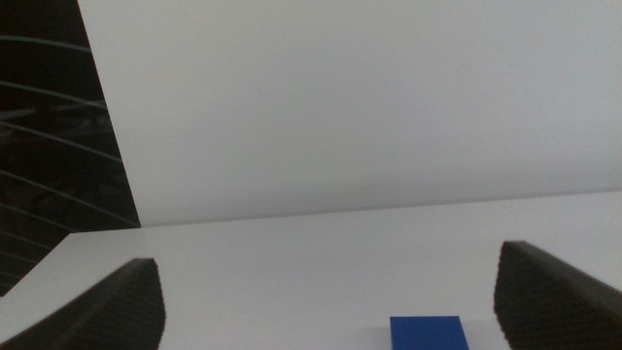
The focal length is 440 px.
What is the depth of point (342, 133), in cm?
61.6
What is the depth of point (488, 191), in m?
0.651
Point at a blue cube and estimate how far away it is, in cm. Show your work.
Location: (429, 332)
Edges: (391, 332), (464, 332)
Apparent span = 464 − 391 = 73 px
True span ≈ 5.2 cm
Depth = focal length × true span / apparent span = 440 × 5.2 / 73 = 31.3 cm
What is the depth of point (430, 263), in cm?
47.6
